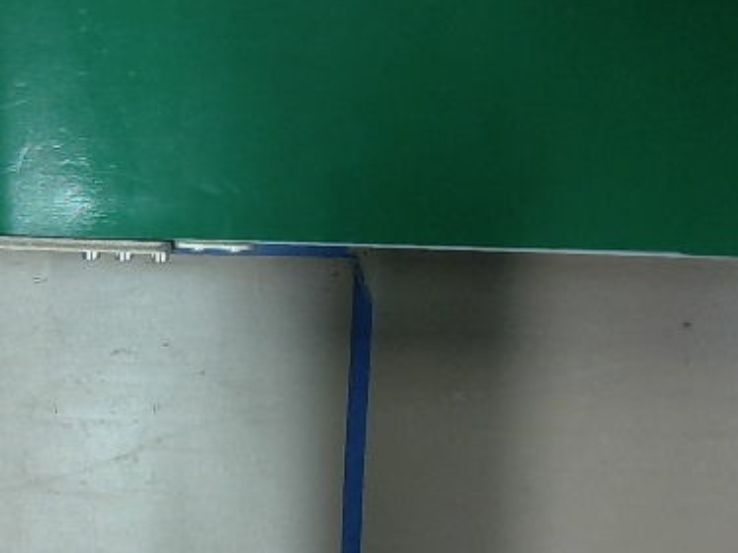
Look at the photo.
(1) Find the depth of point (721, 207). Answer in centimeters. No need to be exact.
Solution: Around 39 cm.
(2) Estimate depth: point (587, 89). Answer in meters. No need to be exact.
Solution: Around 0.38 m.
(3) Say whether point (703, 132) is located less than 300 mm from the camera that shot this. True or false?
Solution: False.
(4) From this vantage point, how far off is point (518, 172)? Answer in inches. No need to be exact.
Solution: Around 15 in.
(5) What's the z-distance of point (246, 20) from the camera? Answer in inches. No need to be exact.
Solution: Around 14 in.
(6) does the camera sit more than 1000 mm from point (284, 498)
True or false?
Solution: False.
